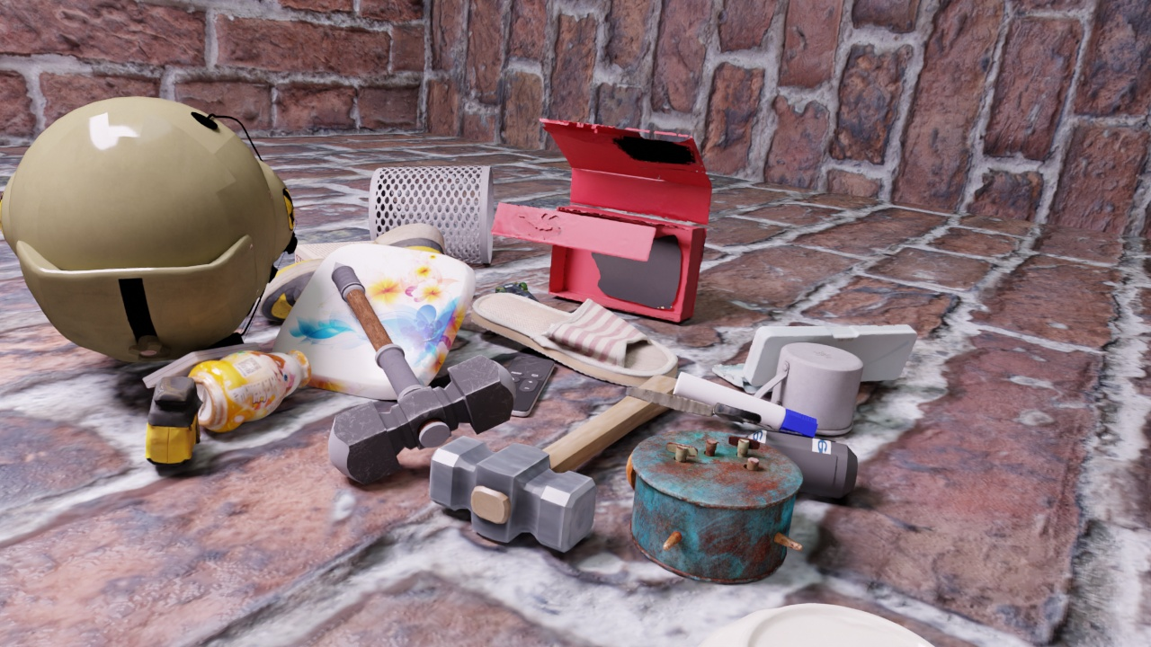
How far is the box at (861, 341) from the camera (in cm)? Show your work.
Opposite edges: (714, 366), (913, 347)
Physical span parallel to the image plane ≈ 22.0 cm
Span in the image = √((913 - 714)² + (366 - 347)²) = 200 px
Focal length ≈ 830 px
Depth = focal length × physical span / span in the image = 830 × 22.0 / 200 = 91.3 cm
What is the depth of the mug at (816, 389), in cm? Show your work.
Opposite edges: (778, 361), (856, 405)
Physical span parallel to the image plane ≈ 8.9 cm
Span in the image = √((856 - 778)² + (405 - 361)²) = 90 px
Depth = focal length × physical span / span in the image = 830 × 8.9 / 90 = 82.1 cm
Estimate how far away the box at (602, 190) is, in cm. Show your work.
Opposite edges: (625, 116), (625, 310)
Physical span parallel to the image plane ≈ 25.7 cm
Span in the image = 310 - 116 = 194 px
Depth = focal length × physical span / span in the image = 830 × 25.7 / 194 = 110.0 cm
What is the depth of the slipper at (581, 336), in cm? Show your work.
Opposite edges: (493, 293), (672, 375)
Physical span parallel to the image plane ≈ 22.5 cm
Span in the image = √((672 - 493)² + (375 - 293)²) = 197 px
Depth = focal length × physical span / span in the image = 830 × 22.5 / 197 = 94.8 cm
